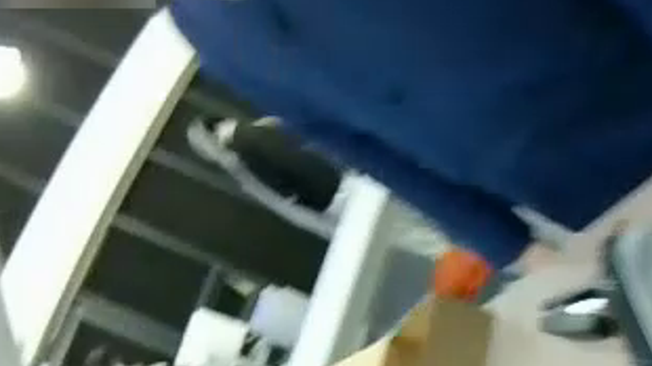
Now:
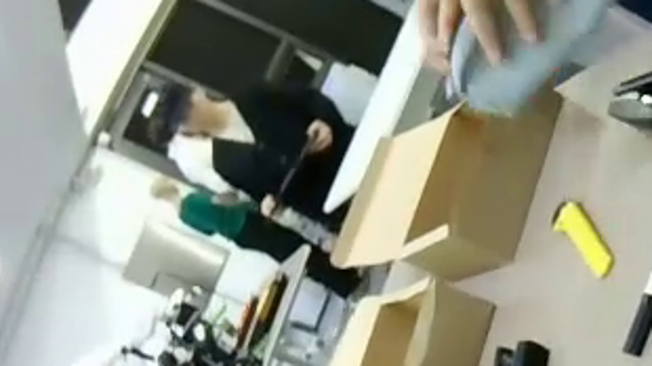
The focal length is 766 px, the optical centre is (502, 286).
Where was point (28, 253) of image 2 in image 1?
out of view
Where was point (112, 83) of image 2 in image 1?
[48, 313]
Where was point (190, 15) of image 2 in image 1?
[120, 244]
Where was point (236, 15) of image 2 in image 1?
[166, 243]
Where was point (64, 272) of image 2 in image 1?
out of view
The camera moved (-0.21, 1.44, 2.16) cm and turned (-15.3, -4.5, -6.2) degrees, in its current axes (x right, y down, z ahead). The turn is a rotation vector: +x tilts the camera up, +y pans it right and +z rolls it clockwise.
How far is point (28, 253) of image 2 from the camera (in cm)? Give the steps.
Match in image 1: out of view, so can't triangulate
Estimated depth: about 457.5 cm
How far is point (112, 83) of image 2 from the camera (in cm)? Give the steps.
Match in image 1: (48, 313)
Lens distortion: too large to triangulate
Estimated depth: about 509.1 cm
